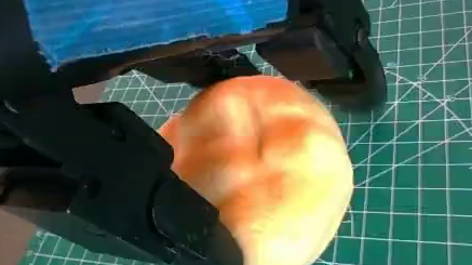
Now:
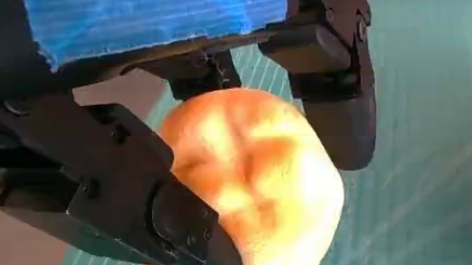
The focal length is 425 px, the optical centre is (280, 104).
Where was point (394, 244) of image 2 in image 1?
[460, 75]
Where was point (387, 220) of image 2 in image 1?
[446, 49]
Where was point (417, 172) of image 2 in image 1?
out of view
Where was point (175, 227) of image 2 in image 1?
on the gripper
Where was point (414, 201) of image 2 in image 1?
out of view
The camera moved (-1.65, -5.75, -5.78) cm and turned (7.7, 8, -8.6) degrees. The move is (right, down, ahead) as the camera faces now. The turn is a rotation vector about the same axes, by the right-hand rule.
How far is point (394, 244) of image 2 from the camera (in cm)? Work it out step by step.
In image 1: (460, 75)
Lens distortion: small
With the camera's turn undone = (460, 75) rotated by (-7.7, -8, 8.6) degrees = (392, 154)
Disparity in y = 154 − 244 = -90 px
Pixels from centre = 154 − 104 = 50 px
Depth = (focal length × move down − pixels from centre × move ahead) / disparity = (425 × (-5.75) − 50 × (-5.78)) / (-90) = (-2443.75 − (-289)) / (-90) = -2154.75 / (-90) = 23.9 cm
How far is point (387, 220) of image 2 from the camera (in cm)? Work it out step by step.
In image 1: (446, 49)
Lens distortion: small
With the camera's turn undone = (446, 49) rotated by (-7.7, -8, 8.6) degrees = (382, 127)
Disparity in y = 127 − 220 = -93 px
Pixels from centre = 127 − 104 = 23 px
Depth = (focal length × move down − pixels from centre × move ahead) / disparity = (425 × (-5.75) − 23 × (-5.78)) / (-93) = (-2443.75 − (-132.94)) / (-93) = -2310.81 / (-93) = 24.8 cm
